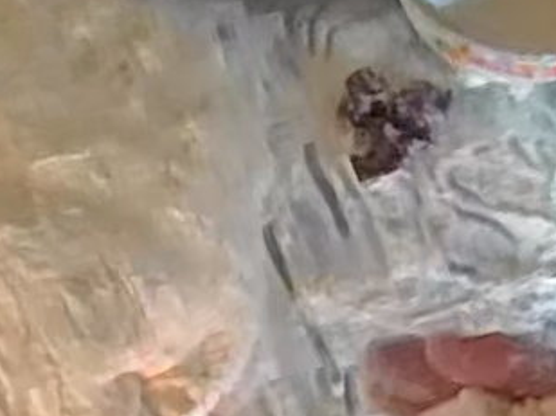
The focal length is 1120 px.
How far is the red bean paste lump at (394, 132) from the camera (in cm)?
74.5
